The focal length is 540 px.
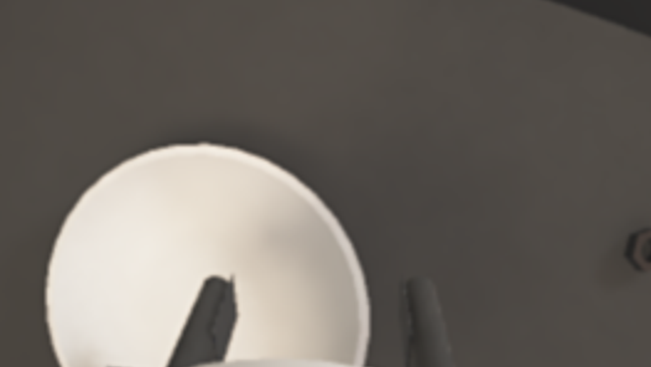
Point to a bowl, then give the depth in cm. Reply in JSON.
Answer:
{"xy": [191, 234], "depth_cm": 20.1}

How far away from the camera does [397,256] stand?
0.202 meters

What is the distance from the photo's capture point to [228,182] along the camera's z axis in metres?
0.191

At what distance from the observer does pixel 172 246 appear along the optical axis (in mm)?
201

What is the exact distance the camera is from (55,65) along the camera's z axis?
0.211 m

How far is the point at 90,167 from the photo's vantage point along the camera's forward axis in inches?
8.20
